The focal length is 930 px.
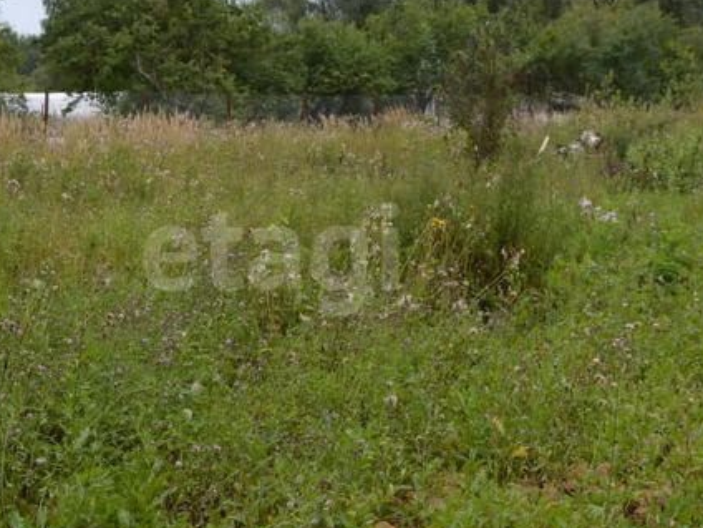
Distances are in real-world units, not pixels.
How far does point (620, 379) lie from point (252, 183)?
14.7 ft

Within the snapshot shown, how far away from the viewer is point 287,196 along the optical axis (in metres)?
7.12

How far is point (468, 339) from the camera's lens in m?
4.61

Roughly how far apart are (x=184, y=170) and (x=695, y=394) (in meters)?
5.70

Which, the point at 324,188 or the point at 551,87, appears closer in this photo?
the point at 324,188

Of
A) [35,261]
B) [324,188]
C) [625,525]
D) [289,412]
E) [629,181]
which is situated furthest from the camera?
[629,181]

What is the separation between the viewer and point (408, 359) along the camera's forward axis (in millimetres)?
4294

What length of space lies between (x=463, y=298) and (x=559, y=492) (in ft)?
6.97

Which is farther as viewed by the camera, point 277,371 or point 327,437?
point 277,371

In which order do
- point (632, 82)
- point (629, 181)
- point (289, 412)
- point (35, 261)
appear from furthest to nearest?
point (632, 82) → point (629, 181) → point (35, 261) → point (289, 412)

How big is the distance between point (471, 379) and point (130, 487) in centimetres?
174

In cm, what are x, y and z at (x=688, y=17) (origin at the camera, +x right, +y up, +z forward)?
(1325, 975, 3793)

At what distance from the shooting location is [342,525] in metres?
3.00

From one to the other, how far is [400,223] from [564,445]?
288cm

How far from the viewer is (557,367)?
4.19 metres

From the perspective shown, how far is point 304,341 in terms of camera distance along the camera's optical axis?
4.38 m

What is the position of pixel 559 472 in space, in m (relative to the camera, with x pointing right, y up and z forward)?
(0.75, -0.76, 3.46)

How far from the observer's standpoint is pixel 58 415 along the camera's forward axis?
3.37 meters

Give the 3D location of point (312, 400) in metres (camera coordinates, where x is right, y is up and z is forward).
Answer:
(-0.16, -0.55, 3.75)

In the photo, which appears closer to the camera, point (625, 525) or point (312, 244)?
point (625, 525)

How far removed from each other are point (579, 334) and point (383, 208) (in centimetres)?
182

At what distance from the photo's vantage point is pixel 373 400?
3.82 metres

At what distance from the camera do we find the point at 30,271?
488cm
